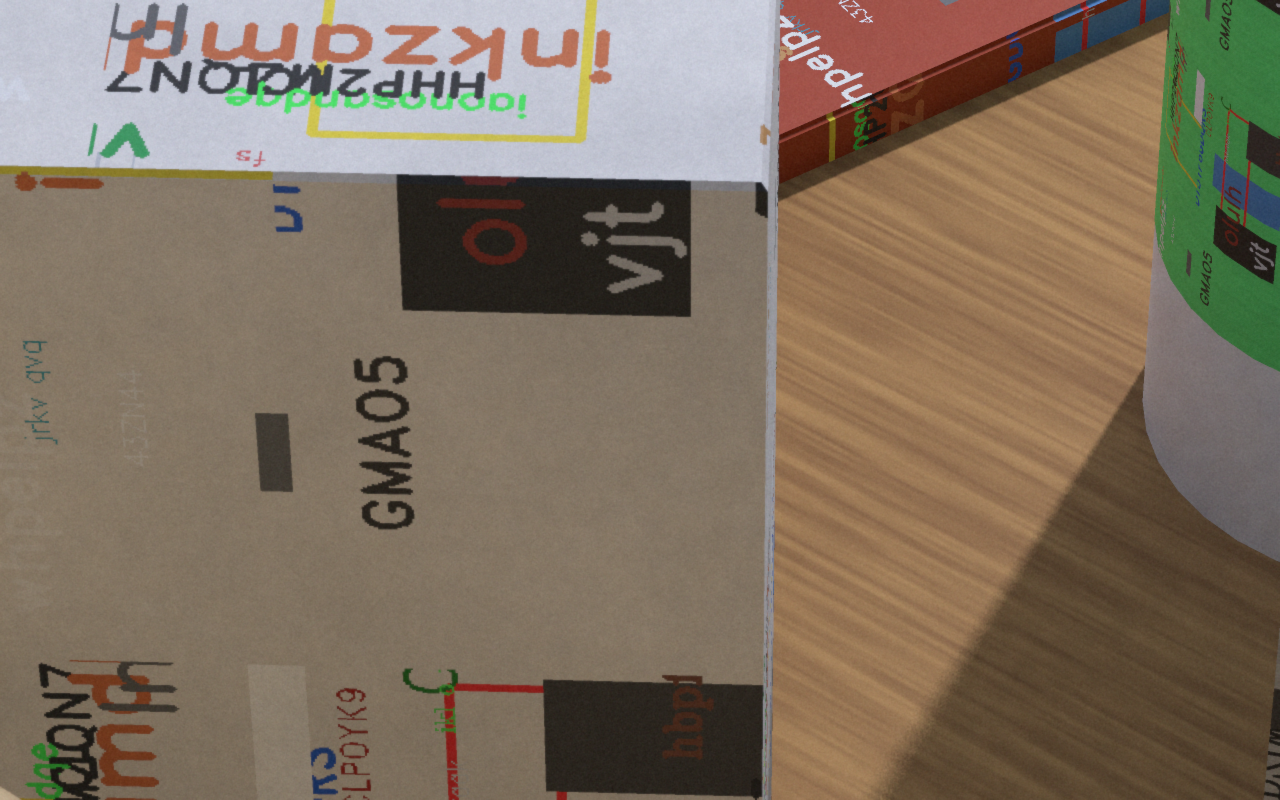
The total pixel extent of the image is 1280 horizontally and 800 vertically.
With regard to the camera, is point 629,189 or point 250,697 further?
point 250,697

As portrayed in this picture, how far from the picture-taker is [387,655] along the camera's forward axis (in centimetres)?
70.4

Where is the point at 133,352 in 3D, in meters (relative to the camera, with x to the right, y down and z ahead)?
(-0.060, -0.006, 0.672)

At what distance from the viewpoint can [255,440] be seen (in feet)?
2.23

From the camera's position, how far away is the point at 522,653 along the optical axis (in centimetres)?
70.2

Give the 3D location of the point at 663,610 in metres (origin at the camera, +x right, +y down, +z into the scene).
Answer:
(0.003, 0.026, 0.696)

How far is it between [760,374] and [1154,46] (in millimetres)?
371

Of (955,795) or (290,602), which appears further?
(955,795)

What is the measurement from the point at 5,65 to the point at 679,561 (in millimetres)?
102

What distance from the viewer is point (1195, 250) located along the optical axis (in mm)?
903

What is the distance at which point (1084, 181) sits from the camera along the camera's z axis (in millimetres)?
999

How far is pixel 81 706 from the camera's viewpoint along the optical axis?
0.71 m

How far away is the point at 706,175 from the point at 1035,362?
31.7 centimetres

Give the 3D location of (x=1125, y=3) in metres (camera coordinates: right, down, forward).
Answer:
(0.088, -0.072, 1.026)

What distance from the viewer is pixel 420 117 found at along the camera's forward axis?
2.167ft

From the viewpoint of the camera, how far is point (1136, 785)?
887 mm

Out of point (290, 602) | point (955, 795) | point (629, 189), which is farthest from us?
point (955, 795)

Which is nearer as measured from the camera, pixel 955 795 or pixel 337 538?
pixel 337 538

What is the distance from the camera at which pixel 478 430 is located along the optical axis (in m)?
0.68

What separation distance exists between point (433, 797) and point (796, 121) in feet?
0.98

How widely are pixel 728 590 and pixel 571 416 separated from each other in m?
0.03

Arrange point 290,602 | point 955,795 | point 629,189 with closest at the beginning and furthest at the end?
1. point 629,189
2. point 290,602
3. point 955,795

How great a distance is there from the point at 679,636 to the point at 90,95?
0.10 meters
